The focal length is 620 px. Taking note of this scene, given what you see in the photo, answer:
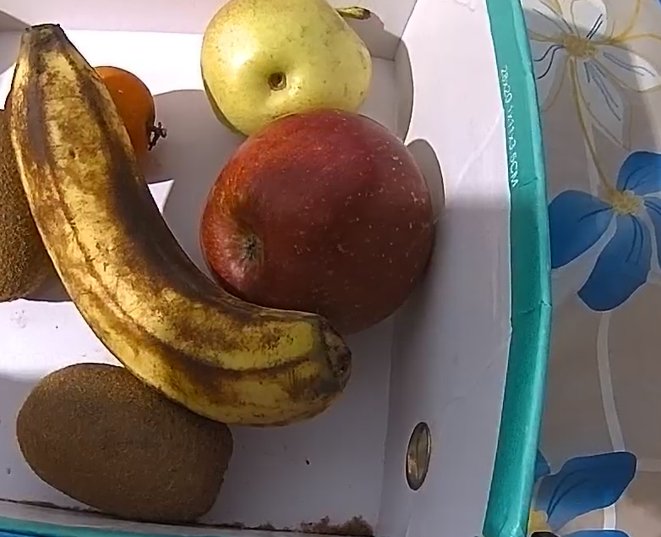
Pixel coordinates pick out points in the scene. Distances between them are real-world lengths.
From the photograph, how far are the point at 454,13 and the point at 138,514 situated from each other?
184 millimetres

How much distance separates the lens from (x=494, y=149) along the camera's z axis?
0.15 m

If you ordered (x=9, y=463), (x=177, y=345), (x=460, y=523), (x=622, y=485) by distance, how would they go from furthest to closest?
1. (x=622, y=485)
2. (x=9, y=463)
3. (x=177, y=345)
4. (x=460, y=523)

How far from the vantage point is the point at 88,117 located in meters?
0.17

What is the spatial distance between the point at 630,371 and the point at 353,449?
0.12m

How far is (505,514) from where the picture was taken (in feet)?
0.34

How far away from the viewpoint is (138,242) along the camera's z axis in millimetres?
174

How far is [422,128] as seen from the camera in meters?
0.22

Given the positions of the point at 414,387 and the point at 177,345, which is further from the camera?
the point at 414,387

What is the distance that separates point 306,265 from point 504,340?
0.06m

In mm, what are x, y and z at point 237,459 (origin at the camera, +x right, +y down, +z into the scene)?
(-31, 63, 201)

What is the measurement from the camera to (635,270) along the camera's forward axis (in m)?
0.25

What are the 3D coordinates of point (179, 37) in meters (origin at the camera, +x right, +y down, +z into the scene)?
(-0.065, -0.104, 0.261)

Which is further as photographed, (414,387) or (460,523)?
(414,387)

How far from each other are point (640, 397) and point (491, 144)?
14.0 cm

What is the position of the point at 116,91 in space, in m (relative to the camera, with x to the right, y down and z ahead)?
(-0.072, -0.063, 0.203)

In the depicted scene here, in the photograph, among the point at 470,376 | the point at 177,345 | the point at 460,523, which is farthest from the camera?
the point at 177,345

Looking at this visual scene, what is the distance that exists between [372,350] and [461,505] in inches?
3.82

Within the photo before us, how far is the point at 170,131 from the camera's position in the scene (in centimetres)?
24.3

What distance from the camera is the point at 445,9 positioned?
20.4cm

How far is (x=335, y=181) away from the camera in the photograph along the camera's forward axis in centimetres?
17.3

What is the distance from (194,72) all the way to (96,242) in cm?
11.5

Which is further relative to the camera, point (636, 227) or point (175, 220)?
point (636, 227)
